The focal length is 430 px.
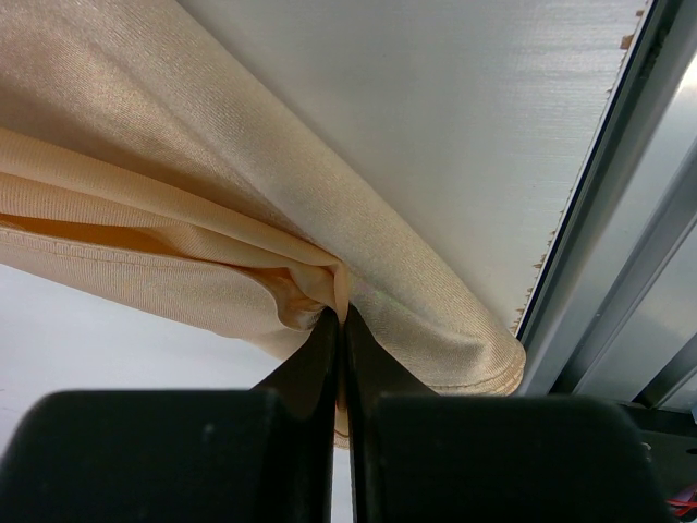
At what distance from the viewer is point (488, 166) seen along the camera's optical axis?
10.0 centimetres

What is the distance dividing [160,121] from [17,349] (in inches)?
8.84

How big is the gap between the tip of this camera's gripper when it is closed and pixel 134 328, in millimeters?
107

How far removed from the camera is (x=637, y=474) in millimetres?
31

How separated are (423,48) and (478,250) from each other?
2.27 inches

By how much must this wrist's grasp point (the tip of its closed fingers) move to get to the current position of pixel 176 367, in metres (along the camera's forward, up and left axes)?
(0.071, -0.036, 0.086)

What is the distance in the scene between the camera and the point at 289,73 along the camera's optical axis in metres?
0.092

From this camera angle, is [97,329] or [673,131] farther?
[97,329]

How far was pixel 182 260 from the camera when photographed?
122 mm

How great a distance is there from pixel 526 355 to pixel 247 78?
13.1cm

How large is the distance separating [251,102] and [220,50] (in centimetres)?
1.2

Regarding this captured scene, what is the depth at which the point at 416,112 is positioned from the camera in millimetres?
93

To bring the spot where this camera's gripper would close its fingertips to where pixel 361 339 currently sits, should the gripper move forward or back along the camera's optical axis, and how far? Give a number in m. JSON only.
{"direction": "back", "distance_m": 0.038}

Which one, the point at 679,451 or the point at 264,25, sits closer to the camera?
the point at 264,25

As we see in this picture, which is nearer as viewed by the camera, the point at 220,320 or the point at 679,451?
the point at 220,320

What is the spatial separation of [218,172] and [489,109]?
0.066 meters

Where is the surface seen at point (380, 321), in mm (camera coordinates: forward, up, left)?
(134, -18, -10)

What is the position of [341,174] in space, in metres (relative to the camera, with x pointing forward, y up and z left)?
(0.104, 0.022, 0.002)

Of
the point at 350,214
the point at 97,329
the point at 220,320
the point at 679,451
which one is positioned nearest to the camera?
the point at 350,214

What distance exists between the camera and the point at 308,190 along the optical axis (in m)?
0.106

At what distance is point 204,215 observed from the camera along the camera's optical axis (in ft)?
0.368

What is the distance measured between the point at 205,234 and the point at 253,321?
1.51 inches

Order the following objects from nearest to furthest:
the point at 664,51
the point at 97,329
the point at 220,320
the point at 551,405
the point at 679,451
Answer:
the point at 551,405, the point at 664,51, the point at 220,320, the point at 679,451, the point at 97,329

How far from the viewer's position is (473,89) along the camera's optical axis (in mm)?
87

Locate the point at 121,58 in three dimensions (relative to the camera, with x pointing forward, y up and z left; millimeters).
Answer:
(91, 44, 49)

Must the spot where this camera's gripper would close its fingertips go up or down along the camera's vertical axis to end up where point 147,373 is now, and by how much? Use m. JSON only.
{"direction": "down", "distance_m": 0.042}

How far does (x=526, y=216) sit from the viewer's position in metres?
0.108
